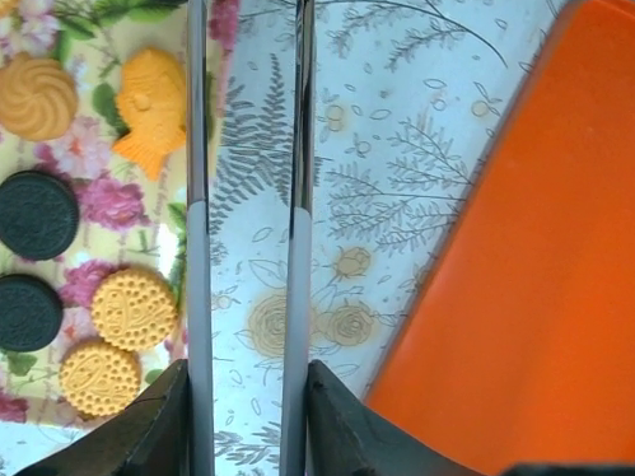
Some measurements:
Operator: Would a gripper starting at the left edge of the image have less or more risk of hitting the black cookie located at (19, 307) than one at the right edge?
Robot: More
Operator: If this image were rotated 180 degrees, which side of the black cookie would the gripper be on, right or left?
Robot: Left
